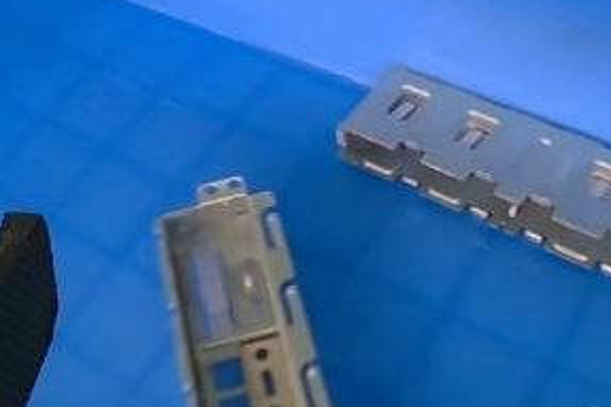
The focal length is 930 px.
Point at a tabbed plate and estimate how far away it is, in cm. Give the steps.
Location: (539, 188)
Edges: (516, 235), (558, 126)
Size in the image = √((558 - 516)² + (235 - 126)²) = 117 px
Actual size ≈ 3.6 cm
Depth = focal length × actual size / size in the image = 930 × 3.6 / 117 = 28.6 cm
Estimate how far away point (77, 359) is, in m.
0.27
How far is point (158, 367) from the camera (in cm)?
26.9
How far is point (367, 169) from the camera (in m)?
0.30
